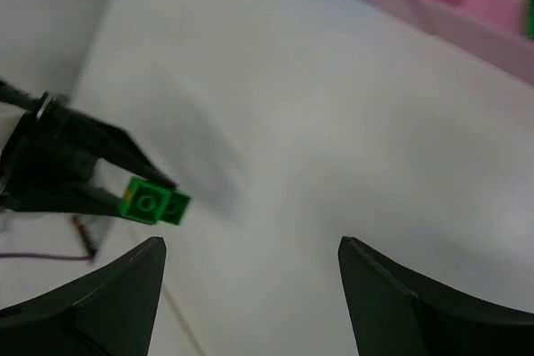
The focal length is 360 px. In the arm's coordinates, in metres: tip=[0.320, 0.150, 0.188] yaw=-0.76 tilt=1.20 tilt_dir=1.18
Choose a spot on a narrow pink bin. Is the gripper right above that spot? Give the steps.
Narrow pink bin: at (484, 7)
Going straight down, the gripper lands at: (416, 254)
Gap right in the image ≈ 0.073 m
Gap up in the image ≈ 0.187 m
Image right, in the arm's axes = (cos(yaw), sin(yaw)) = (cos(-0.76), sin(-0.76)) = (0.725, -0.689)
Image up, in the arm's axes = (-sin(yaw), cos(yaw)) = (0.689, 0.725)
Move = gap right × image right + gap up × image up = 0.073 × (0.725, -0.689) + 0.187 × (0.689, 0.725) = (0.182, 0.085) m
Target = tip + move = (0.320, 0.150) + (0.182, 0.085) = (0.502, 0.235) m
Distance to move = √(0.182² + 0.085²) = 0.201 m
Lined up (within 0.02 m)? 0.201 ≥ 0.02, so no
